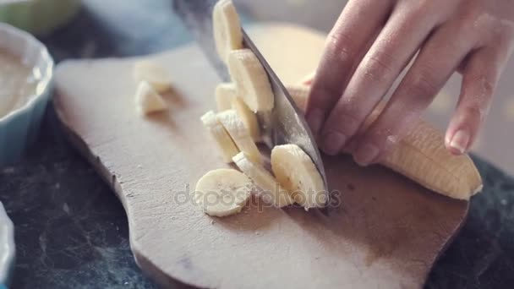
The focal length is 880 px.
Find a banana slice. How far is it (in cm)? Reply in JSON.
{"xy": [298, 176], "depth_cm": 42.8}
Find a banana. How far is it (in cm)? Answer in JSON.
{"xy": [421, 156], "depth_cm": 45.0}
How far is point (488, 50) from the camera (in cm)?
43.1
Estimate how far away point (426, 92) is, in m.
0.43
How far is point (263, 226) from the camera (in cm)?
42.8
